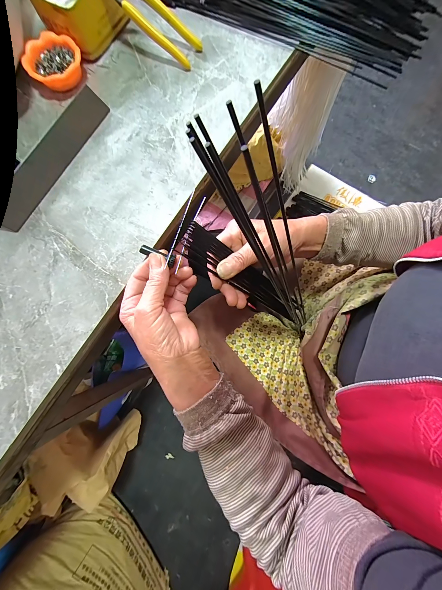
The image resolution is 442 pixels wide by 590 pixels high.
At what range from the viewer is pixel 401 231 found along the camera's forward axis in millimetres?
304

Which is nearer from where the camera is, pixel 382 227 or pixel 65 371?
pixel 65 371

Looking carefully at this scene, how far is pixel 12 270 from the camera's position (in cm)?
29.3

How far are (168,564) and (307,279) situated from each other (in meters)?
1.254

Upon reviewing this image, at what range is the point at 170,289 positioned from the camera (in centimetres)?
29.5

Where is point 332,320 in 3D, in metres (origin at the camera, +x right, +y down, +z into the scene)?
(0.176, 0.040, 0.365)

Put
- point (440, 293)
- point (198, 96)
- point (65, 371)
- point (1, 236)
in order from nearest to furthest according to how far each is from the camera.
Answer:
point (440, 293) < point (65, 371) < point (1, 236) < point (198, 96)

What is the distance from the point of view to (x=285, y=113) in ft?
2.590

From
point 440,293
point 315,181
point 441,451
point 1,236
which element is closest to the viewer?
point 441,451

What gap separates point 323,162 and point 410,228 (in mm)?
1137

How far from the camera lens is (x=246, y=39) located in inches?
14.44

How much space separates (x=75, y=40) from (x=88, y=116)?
0.120 metres

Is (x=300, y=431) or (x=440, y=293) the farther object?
(x=300, y=431)

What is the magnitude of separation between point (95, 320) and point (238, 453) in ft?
0.716

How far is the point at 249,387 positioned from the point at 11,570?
942 mm

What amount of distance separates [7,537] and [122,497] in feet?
1.216

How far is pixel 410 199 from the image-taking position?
1.231 meters

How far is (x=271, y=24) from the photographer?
36.5cm

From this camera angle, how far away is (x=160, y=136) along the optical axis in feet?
1.084

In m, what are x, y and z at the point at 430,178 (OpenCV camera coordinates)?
(1.102, -0.614, 1.216)

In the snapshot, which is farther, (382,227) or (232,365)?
(232,365)

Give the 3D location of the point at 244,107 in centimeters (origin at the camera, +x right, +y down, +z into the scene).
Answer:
(3.4, -27.4, 33.7)

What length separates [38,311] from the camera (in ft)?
0.929
